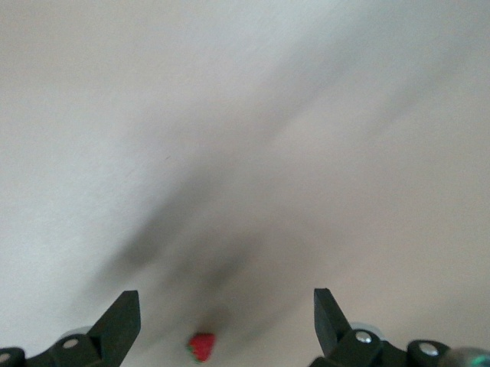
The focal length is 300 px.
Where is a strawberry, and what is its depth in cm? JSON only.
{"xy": [201, 345], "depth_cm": 36.9}
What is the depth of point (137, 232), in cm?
32.6
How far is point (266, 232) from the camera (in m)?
0.332
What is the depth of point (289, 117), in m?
0.286
